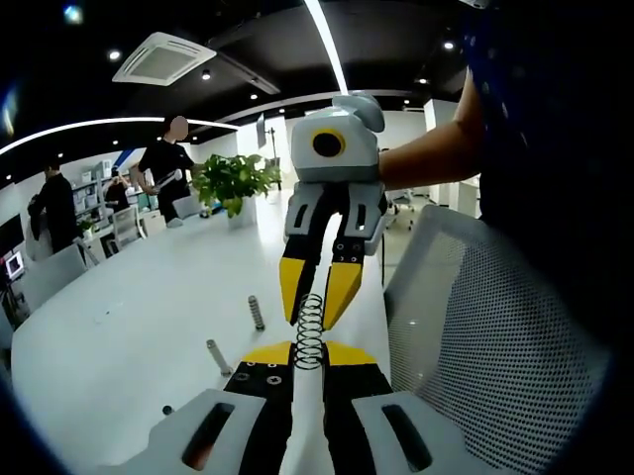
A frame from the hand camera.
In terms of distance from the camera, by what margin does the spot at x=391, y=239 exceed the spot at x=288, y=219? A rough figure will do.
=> 259 cm.
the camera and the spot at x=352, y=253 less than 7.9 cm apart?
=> No.
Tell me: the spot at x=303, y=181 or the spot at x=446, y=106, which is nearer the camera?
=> The spot at x=303, y=181.
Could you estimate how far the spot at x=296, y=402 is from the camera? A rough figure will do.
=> 18 cm.
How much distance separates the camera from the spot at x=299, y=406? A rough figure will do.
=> 17 cm.
